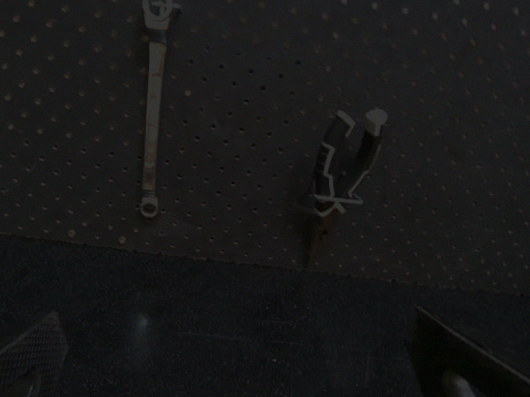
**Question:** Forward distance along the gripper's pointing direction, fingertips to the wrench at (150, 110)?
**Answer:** 24.0 cm.

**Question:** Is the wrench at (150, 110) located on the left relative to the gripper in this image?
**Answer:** Yep.

